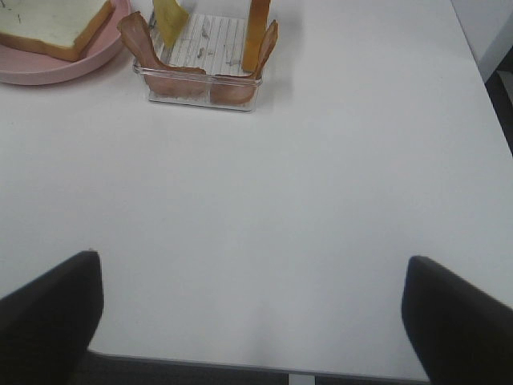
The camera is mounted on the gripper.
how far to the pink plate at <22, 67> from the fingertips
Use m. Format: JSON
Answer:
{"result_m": 0.445}
